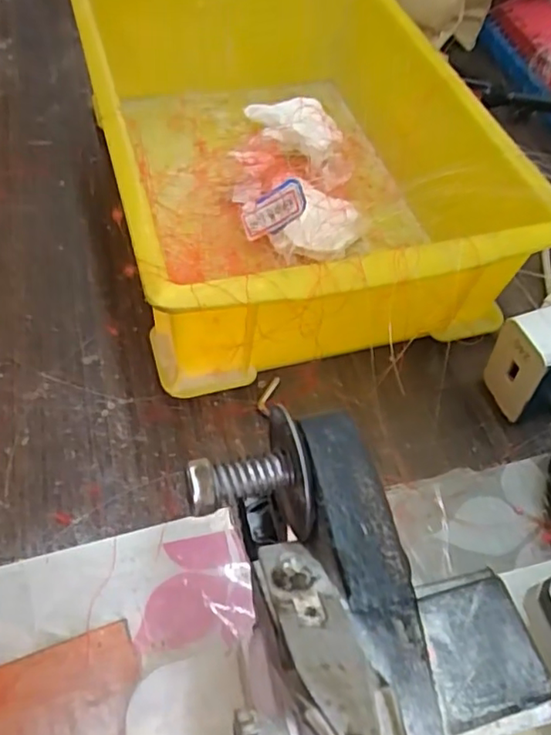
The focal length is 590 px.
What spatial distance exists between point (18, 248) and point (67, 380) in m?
0.09

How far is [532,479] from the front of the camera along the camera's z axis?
10.02 inches

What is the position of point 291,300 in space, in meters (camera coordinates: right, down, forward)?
(0.006, -0.024, 0.206)

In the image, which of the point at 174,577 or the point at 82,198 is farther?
the point at 82,198

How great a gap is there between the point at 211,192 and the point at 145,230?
0.13 meters

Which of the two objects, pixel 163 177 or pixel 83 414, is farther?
pixel 163 177

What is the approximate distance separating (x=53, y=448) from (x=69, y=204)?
0.487ft

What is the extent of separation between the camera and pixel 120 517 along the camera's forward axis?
0.755 feet

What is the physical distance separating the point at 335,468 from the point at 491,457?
0.18m

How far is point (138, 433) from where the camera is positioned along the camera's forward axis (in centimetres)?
25.0

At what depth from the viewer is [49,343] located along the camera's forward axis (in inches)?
10.62

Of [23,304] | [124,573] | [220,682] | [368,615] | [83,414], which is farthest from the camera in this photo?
[23,304]

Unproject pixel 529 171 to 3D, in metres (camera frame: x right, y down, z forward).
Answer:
(0.110, -0.085, 0.254)

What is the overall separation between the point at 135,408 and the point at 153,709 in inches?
4.66

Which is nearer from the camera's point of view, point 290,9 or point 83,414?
point 83,414

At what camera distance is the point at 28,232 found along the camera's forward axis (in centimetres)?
30.8

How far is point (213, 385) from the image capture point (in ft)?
0.84

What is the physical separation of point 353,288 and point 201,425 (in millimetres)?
92

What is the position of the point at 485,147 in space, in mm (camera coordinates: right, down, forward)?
(97, -102, 271)

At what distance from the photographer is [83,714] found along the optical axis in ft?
0.63

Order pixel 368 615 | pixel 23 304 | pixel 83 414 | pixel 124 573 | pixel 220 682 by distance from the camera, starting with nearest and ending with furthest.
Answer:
pixel 368 615 < pixel 220 682 < pixel 124 573 < pixel 83 414 < pixel 23 304

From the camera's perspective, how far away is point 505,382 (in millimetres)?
263

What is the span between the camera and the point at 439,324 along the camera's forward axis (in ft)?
0.92
